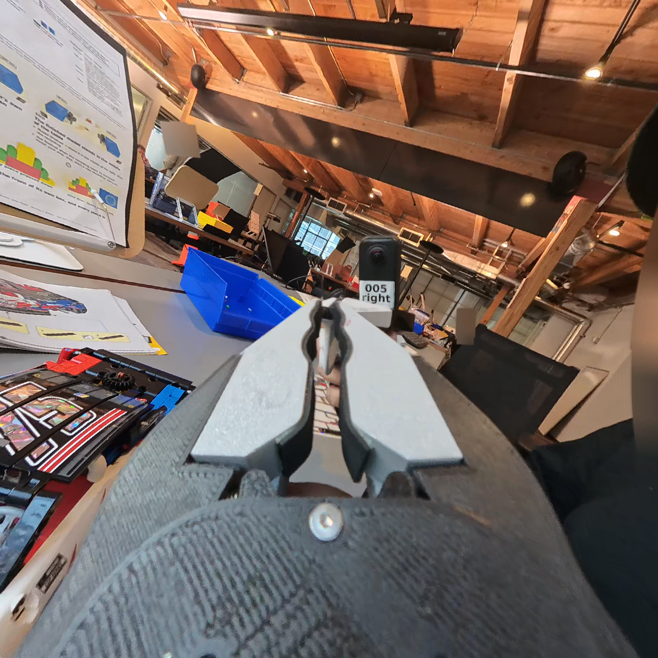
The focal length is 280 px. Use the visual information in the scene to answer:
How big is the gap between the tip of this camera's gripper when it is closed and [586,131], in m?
4.57

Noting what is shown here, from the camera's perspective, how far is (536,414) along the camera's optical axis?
114.3 cm

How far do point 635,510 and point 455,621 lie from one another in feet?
1.06

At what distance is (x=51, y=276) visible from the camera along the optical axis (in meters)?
0.44

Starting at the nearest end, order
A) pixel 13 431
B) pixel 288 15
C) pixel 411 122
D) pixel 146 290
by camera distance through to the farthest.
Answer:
pixel 13 431 → pixel 146 290 → pixel 288 15 → pixel 411 122

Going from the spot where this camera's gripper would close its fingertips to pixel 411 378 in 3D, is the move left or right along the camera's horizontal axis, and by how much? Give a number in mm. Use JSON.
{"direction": "right", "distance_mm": 26}

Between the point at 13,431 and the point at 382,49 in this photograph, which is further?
the point at 382,49

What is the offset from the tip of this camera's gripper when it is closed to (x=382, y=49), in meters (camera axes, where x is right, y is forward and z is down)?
(0.527, 2.560, -2.731)

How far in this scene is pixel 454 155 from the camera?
3.72m

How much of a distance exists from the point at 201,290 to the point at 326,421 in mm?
395

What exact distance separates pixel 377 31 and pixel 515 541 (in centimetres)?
386.1

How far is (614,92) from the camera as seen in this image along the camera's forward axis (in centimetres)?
251.1

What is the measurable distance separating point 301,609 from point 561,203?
4.47 meters

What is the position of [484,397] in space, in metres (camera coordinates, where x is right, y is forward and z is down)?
(0.698, 1.240, 0.306)

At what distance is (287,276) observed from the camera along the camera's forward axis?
1.12m

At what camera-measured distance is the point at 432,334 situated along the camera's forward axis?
3.27m

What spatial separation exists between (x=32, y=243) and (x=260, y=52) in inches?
220.32

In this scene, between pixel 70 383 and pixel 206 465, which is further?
pixel 70 383

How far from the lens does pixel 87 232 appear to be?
45.8cm

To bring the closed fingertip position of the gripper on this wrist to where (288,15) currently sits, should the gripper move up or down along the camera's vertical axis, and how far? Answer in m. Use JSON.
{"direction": "up", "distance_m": 3.396}

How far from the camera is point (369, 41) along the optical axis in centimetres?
271.9

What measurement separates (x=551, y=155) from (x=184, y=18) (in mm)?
5231

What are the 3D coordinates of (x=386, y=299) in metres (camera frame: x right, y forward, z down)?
(0.064, 0.305, -0.033)

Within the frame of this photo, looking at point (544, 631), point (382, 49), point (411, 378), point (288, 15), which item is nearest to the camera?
point (544, 631)

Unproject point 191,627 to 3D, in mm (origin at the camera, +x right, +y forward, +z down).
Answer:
(-19, 39, 42)

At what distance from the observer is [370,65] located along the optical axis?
11.971ft

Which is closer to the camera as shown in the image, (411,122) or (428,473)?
(428,473)
